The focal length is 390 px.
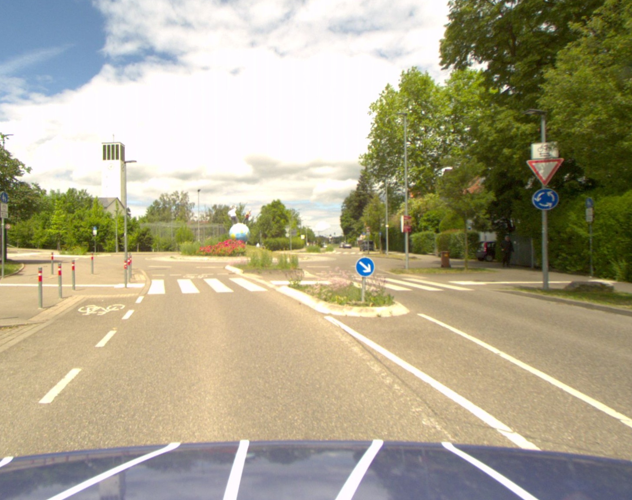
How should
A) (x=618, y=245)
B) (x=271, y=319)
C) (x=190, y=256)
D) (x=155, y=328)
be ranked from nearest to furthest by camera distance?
(x=155, y=328) < (x=271, y=319) < (x=618, y=245) < (x=190, y=256)

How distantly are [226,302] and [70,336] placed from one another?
418 centimetres

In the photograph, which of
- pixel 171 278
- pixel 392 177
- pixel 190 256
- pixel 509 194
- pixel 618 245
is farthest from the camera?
pixel 392 177

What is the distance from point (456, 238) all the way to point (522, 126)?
15.2 metres

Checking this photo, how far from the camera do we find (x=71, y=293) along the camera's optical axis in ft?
35.7

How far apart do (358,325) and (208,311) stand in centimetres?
340

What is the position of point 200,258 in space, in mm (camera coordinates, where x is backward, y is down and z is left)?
(-29859, 704, 9328)

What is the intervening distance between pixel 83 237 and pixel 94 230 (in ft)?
5.54

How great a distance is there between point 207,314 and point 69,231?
4916cm

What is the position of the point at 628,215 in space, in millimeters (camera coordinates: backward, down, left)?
(-16196, -1248, -10662)

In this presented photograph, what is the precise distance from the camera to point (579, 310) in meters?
10.3

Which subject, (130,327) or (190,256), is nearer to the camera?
(130,327)

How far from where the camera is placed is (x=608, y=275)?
56.9 ft

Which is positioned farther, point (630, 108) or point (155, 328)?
point (630, 108)

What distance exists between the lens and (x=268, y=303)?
10.0 m

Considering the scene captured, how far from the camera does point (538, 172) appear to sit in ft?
40.6

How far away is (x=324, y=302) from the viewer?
8.80m

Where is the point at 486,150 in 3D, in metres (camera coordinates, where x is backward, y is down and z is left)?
(-21.74, -5.02, -8.23)

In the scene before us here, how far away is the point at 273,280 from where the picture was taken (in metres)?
15.6

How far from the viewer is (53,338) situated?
6192mm

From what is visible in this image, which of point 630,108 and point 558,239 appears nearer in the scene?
point 630,108

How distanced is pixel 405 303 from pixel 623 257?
10.5m

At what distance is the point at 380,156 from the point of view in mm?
54072
